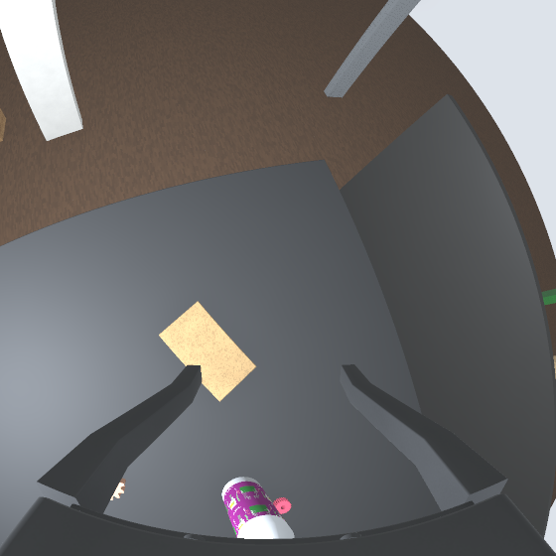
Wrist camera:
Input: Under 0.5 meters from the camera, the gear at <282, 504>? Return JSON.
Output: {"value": true}
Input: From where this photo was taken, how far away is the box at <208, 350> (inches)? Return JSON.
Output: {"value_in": 13.3}
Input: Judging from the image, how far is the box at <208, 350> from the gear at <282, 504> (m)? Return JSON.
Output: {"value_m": 0.256}
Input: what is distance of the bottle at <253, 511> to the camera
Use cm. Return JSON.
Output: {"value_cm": 24.1}
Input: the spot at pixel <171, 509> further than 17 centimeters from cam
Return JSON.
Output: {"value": true}
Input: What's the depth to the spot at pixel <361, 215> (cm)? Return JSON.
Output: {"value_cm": 69.5}
